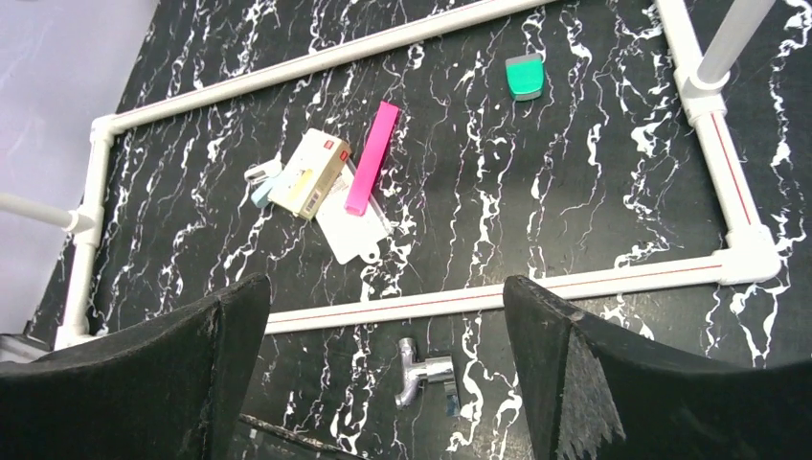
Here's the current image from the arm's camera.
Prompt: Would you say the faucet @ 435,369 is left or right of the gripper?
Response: right

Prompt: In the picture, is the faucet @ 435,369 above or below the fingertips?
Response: below

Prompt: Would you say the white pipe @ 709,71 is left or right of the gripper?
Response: right

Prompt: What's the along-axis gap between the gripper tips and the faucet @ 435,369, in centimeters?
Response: 8.8 centimeters

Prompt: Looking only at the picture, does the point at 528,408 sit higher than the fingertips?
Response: no

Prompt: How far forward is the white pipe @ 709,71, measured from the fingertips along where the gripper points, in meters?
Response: 0.288 meters

